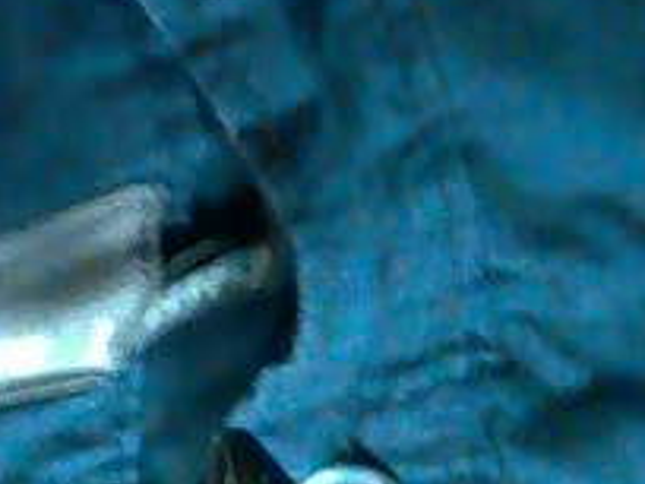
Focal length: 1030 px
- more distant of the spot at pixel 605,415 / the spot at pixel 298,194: The spot at pixel 605,415
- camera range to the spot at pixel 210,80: 0.123 m
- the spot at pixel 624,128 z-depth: 0.153 m
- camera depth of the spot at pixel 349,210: 0.137 m
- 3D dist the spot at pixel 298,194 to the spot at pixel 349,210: 0.008 m
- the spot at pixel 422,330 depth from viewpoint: 0.149 m
